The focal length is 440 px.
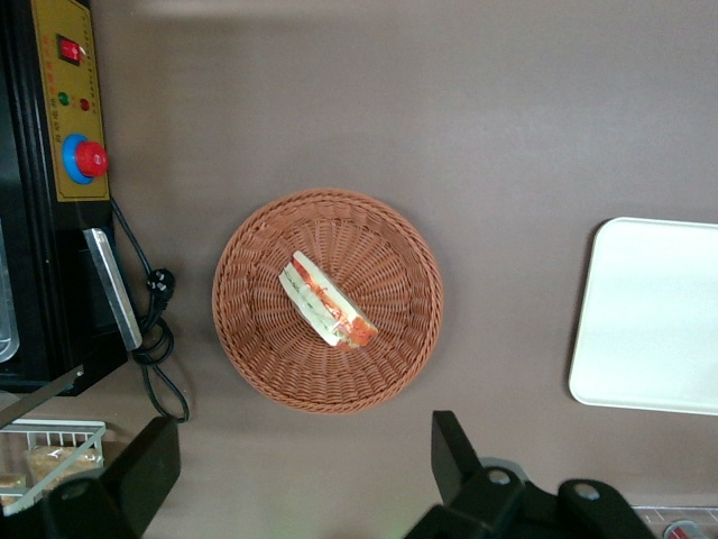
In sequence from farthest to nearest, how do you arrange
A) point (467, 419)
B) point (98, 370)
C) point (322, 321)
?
point (467, 419) > point (98, 370) > point (322, 321)

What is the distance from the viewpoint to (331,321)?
0.490 meters

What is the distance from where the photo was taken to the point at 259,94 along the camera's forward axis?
1.844 ft

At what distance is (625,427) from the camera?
63.0 centimetres

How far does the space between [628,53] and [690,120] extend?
11.7 centimetres

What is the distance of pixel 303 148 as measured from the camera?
573 millimetres

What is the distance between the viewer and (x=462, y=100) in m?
0.555

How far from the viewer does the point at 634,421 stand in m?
0.628

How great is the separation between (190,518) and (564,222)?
717 millimetres

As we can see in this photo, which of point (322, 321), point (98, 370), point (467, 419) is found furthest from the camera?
point (467, 419)

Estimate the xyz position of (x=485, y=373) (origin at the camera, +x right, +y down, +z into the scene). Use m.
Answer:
(0.177, 0.141, 0.623)

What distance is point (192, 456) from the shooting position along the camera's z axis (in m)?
0.665

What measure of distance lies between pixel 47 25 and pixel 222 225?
278 mm

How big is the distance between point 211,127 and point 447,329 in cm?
42.0

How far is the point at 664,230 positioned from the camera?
22.56 inches

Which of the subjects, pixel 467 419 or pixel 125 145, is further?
pixel 467 419

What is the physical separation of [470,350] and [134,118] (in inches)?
21.88

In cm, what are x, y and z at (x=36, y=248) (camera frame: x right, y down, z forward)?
(-34.9, -2.8, 46.3)

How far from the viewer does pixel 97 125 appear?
55.0cm

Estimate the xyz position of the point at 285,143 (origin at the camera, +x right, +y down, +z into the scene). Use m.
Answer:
(-0.101, -0.174, 0.572)

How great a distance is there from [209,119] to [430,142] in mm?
291

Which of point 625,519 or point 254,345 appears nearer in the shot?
point 625,519

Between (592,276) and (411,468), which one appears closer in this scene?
(592,276)
